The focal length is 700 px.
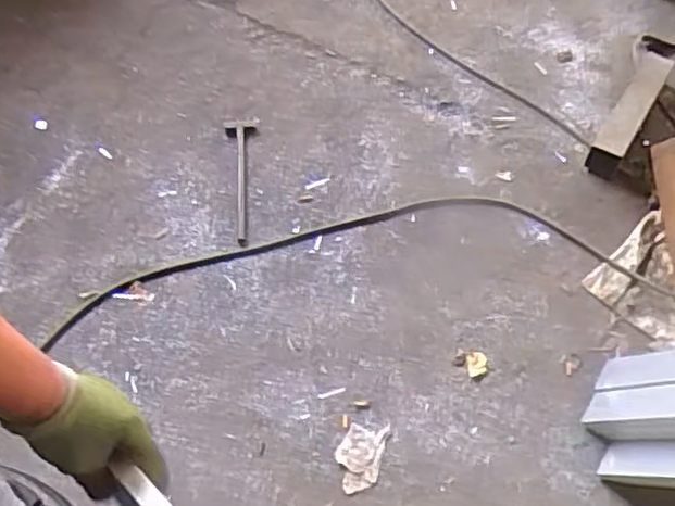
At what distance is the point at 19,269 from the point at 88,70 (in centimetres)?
68.7

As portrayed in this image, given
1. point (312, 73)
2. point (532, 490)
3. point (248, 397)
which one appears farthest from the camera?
point (312, 73)

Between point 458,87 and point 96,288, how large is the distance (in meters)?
1.09

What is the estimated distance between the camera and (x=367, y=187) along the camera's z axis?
178.1 centimetres

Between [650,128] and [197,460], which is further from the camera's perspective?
[650,128]

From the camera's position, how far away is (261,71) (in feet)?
6.62

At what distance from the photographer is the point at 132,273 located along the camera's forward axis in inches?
67.84

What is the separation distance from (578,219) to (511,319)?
31.1 cm

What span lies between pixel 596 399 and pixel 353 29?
1257 mm

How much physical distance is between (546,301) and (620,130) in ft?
1.74

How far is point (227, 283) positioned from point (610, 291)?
2.926 feet

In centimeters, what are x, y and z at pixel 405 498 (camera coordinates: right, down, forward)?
(13.8, 49.5, 140.6)

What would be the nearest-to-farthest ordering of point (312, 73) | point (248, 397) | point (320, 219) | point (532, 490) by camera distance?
point (532, 490) < point (248, 397) < point (320, 219) < point (312, 73)

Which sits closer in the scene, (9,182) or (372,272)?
(372,272)

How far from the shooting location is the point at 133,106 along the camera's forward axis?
203.7 cm

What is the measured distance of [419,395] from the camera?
1.51 metres

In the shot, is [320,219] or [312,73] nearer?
[320,219]

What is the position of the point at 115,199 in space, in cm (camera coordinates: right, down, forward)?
(-59.2, -14.4, 186.7)

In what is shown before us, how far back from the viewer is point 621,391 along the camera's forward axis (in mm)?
1398

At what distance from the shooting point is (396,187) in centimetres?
177.3

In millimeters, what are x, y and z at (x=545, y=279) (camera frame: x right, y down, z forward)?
(482, 62, 1622)

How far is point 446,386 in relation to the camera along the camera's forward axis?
59.51 inches

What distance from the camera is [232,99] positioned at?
200.0 centimetres
